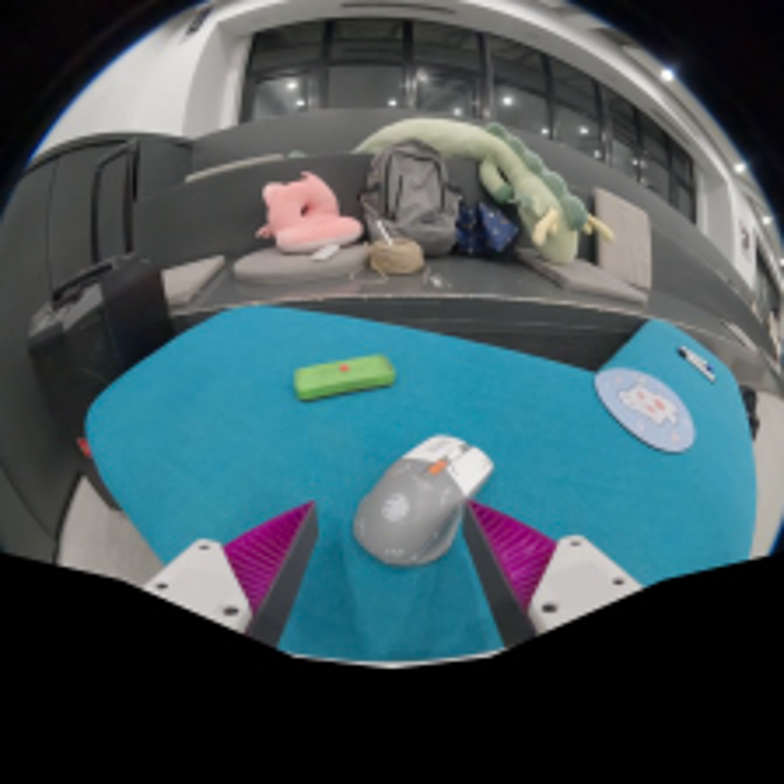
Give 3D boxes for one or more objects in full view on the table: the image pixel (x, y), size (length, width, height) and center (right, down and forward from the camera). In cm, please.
1. gray computer mouse: [411, 519]; [11.3, 6.1, 4.0]; [2.6, 7.7, 21.1] cm

